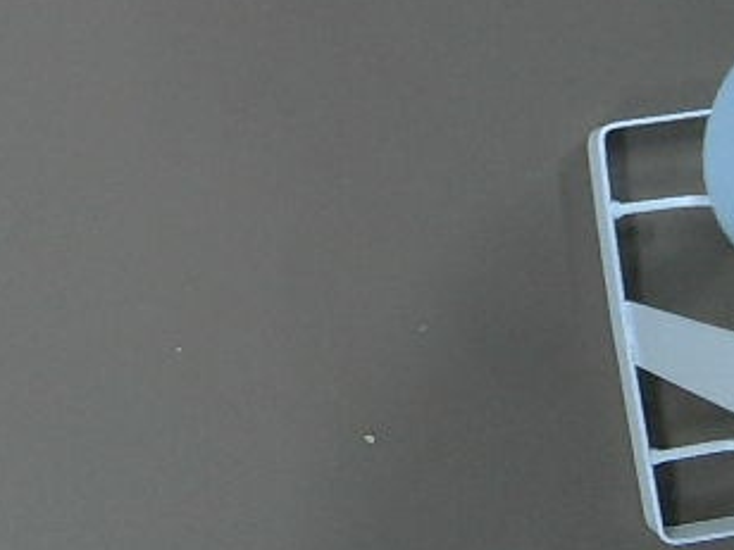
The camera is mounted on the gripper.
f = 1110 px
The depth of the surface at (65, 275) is 39.1 centimetres.
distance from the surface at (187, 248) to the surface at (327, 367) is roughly 6.6 centimetres
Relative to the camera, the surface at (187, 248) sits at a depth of 39.4 centimetres.
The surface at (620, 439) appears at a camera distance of 41.1 centimetres.
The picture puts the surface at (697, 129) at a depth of 40.9 centimetres.
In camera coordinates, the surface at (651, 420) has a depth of 41.3 centimetres.
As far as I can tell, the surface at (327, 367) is 40.0 centimetres from the camera.
